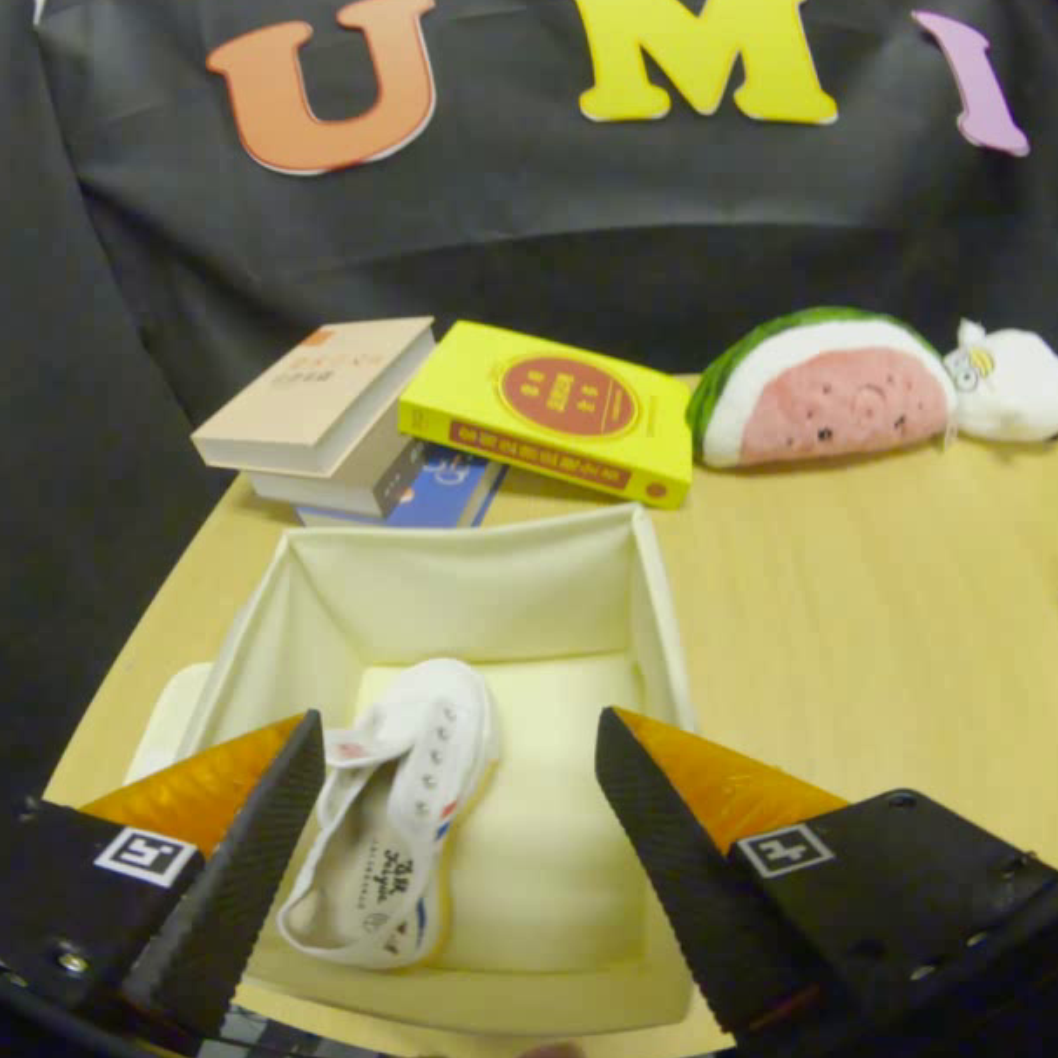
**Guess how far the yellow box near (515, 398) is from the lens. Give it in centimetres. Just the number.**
50.1

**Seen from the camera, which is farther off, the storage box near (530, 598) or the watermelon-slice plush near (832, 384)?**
watermelon-slice plush

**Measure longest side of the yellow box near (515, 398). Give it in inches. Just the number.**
10.4

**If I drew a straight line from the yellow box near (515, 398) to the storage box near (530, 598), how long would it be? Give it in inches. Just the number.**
9.7

